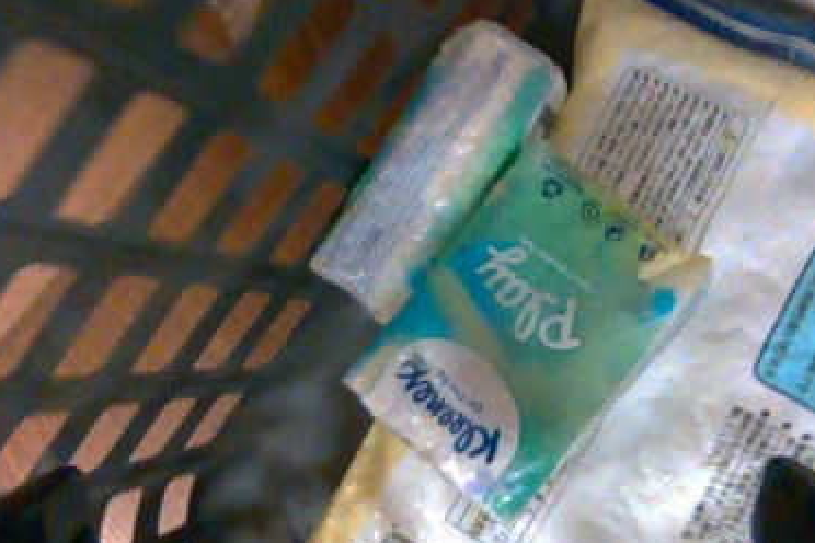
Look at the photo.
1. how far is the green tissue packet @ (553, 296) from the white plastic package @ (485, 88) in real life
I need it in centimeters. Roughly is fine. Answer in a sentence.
The estimated distance from the green tissue packet @ (553, 296) to the white plastic package @ (485, 88) is 5 cm.
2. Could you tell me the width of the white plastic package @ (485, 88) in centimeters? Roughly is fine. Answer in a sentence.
For the white plastic package @ (485, 88), the width is 3 cm.
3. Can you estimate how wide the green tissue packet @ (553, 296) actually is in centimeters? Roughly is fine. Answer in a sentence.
The width of the green tissue packet @ (553, 296) is 5 cm.
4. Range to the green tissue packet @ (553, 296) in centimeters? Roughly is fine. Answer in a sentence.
As far as I can tell, the green tissue packet @ (553, 296) is 16 cm from the camera.
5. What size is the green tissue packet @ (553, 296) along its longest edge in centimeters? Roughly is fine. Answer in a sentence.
Tip to tip, the green tissue packet @ (553, 296) measures about 7 cm.
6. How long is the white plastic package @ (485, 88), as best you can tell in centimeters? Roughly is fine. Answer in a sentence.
In the real world, the longest dimension of the white plastic package @ (485, 88) is about 7 cm.
